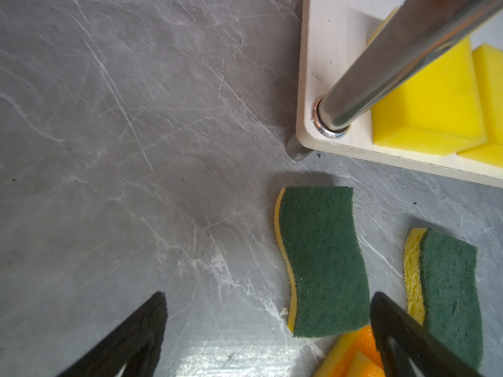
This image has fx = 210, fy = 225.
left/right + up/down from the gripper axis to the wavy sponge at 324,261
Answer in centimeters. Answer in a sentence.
It's 4.7 cm right and 4.3 cm down in the gripper's frame.
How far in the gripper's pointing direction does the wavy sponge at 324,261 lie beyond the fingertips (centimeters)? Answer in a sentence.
Ignoring sideways offset, the wavy sponge at 324,261 is ahead of the fingertips along the gripper's axis by 6.7 cm.
